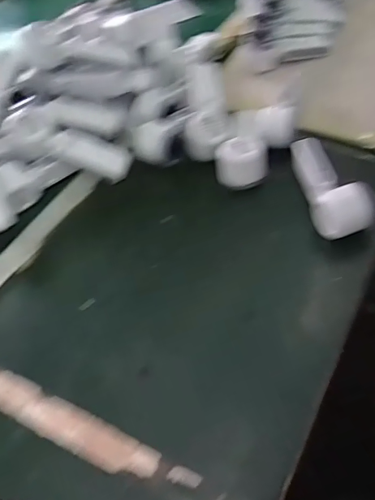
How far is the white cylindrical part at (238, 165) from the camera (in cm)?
64.2
